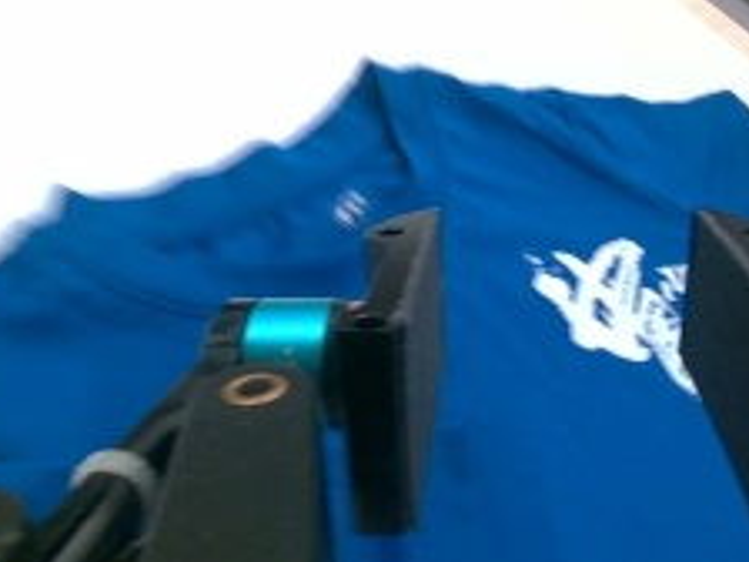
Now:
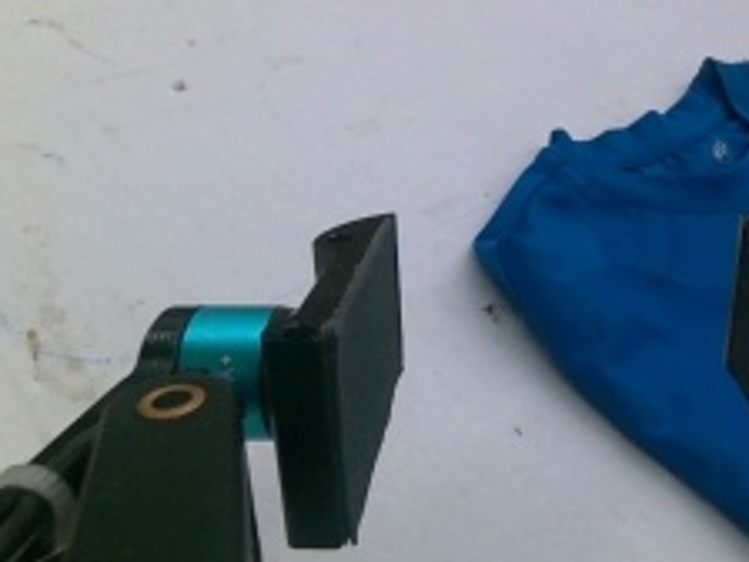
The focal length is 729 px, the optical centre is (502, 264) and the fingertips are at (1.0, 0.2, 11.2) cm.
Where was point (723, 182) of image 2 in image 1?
[338, 259]
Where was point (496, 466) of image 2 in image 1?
out of view
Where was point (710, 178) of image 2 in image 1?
[316, 256]
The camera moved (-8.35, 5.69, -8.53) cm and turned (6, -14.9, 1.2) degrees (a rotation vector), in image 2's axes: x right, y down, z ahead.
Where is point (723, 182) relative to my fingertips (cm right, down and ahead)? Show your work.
In image 1: (338, 259)
Lens distortion: small
Without the rotation = (338, 259) rotated by (-6, 14.9, -1.2) degrees = (531, 337)
Disparity in x = 531 − 723 = -192 px
Pixels from centre = 531 − 502 = 29 px
Depth = (focal length × move right − pixels from centre × move ahead) ÷ disparity = (729 × (-8.35) − 29 × (-8.53)) ÷ (-192) = (-6087.15 − (-247.37)) ÷ (-192) = -5839.78 ÷ (-192) = 30.4 cm
Right of the camera = (x − centre x) × depth ÷ focal length = (723 − 502) × 30.4 ÷ 729 = 9.2 cm
Down from the camera = (y − centre y) × depth ÷ focal length = (182 − 264) × 30.4 ÷ 729 = -3.4 cm
From the fingertips = (right, down, depth) − fingertips = (9.2, -3.4, 30.4) − (1.0, 0.2, 11.2) = (8.2, -3.6, 19.2) cm
If I closed now, would that point be between the fingertips? no
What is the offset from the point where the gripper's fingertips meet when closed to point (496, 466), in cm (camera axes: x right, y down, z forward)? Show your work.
In image 1: out of view, so can't triangulate
Depth ≈ 19.5 cm
Right of the camera = (x − centre x) × depth ÷ focal length = (496 − 502) × 19.5 ÷ 729 = -0.2 cm
Down from the camera = (y − centre y) × depth ÷ focal length = (466 − 264) × 19.5 ÷ 729 = 5.4 cm
From the fingertips = (right, down, depth) − fingertips = (-0.2, 5.4, 19.5) − (1.0, 0.2, 11.2) = (-1.2, 5.2, 8.3) cm
If I closed now, would that point be between the fingertips? no
